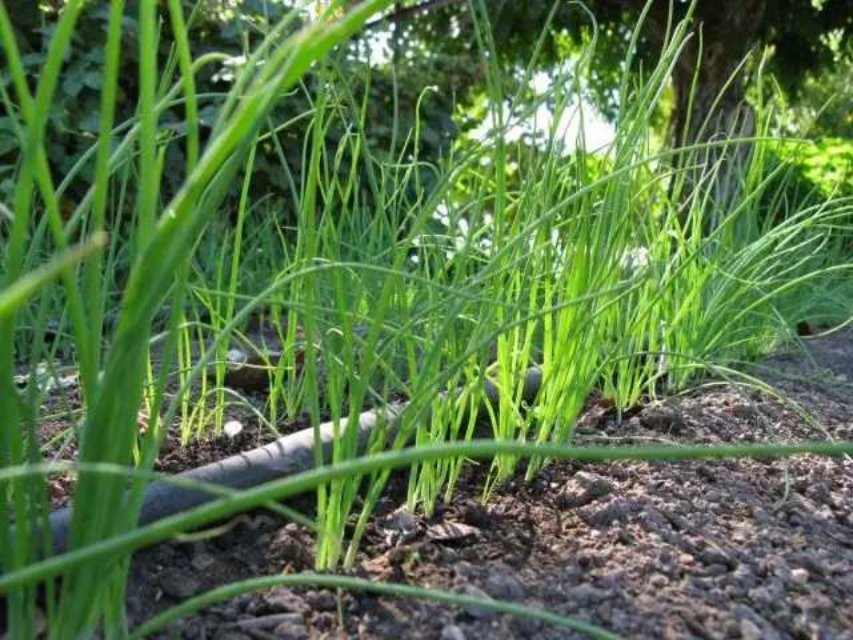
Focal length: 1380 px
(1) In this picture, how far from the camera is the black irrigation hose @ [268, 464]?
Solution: 25.7 inches.
